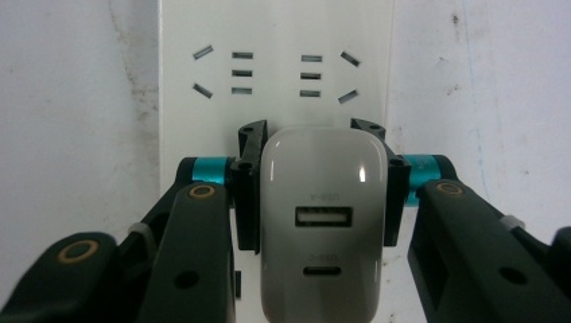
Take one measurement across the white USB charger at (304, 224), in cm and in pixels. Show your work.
Actual span ≈ 3.4 cm
Endpoints: (260, 224), (384, 224)
Span in pixels = 384 - 260 = 124 px
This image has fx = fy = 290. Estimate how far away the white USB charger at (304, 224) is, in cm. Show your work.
Distance = focal length * actual span / span in pixels = 290 * 3.4 / 124 = 8.0 cm
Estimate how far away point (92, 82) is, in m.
0.134
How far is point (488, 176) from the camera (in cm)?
14.3
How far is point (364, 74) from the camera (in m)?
0.107
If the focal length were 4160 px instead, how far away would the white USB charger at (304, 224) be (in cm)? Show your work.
Distance = focal length * actual span / span in pixels = 4160 * 3.4 / 124 = 114.1 cm
